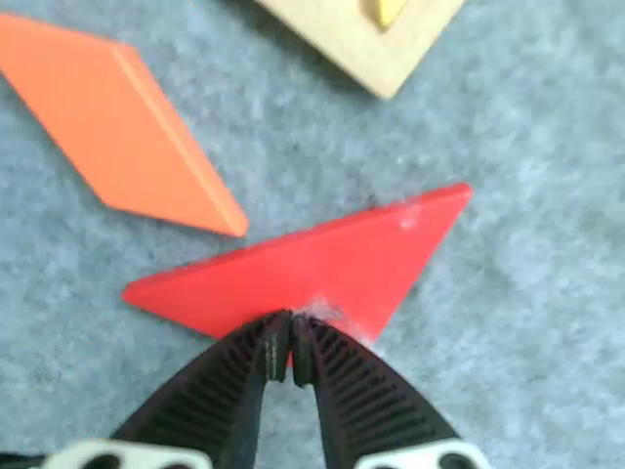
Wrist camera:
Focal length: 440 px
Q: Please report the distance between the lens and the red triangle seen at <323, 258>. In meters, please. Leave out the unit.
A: 0.109
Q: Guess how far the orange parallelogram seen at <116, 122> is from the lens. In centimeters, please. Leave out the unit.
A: 9.6
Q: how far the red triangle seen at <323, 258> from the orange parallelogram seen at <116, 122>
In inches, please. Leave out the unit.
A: 2.2
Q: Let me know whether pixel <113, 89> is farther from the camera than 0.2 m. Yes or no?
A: no
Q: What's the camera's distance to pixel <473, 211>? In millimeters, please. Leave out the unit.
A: 113
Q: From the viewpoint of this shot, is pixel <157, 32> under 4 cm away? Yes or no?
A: no
